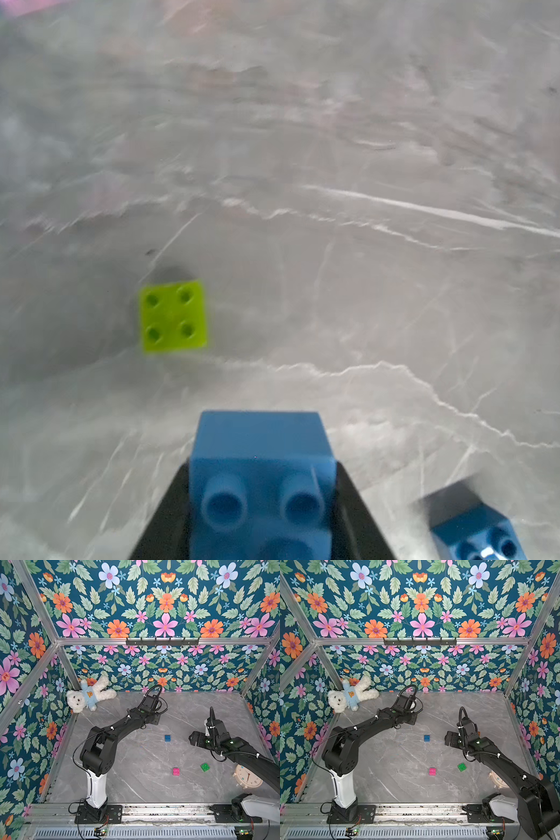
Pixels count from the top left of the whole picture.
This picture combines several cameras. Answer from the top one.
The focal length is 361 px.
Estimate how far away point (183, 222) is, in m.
0.21
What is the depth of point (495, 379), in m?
0.20
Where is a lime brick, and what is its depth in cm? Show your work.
Position in the image: (172, 316)
Opposite edges: (140, 320), (205, 313)
Size in pixels = sqrt((205 - 140)^2 + (320 - 313)^2) = 65 px
Real size ≈ 3.2 cm
Distance = focal length * real size / size in pixels = 361 * 3.2 / 65 = 17.8 cm
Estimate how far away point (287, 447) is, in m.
0.08
